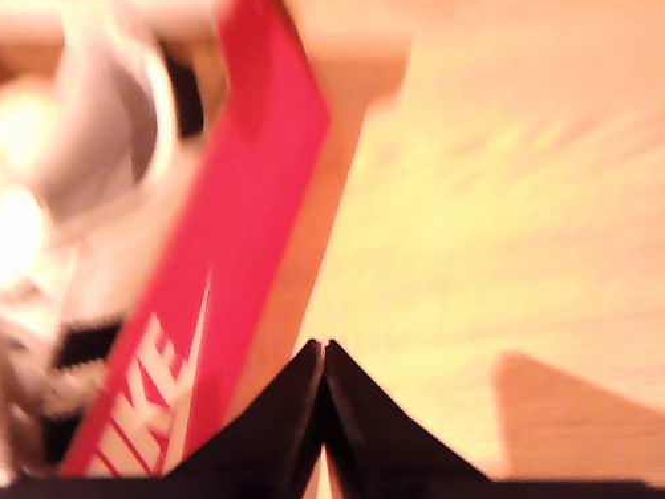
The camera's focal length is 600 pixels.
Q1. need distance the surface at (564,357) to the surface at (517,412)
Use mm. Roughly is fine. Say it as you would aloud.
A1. twenty-seven millimetres

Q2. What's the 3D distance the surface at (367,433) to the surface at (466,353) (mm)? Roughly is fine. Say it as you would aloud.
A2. one hundred fifty-two millimetres

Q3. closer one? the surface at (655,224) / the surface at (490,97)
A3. the surface at (655,224)

